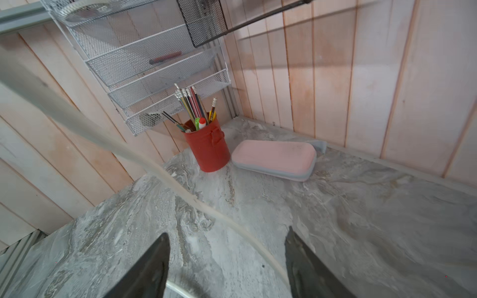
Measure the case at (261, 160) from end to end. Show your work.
Real size ≈ 17.7 cm
Opposite edges: (231, 160), (316, 161)
Size in the image = sqrt((316 - 231)^2 + (161 - 160)^2) = 85 px
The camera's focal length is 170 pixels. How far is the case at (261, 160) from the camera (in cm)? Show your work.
Distance = focal length * real size / size in the image = 170 * 17.7 / 85 = 35.4 cm
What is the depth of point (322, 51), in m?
0.321
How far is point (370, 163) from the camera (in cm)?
29.4
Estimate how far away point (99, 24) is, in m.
0.403
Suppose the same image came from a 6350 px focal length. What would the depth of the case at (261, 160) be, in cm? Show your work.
Distance = focal length * real size / size in the image = 6350 * 17.7 / 85 = 1322.3 cm
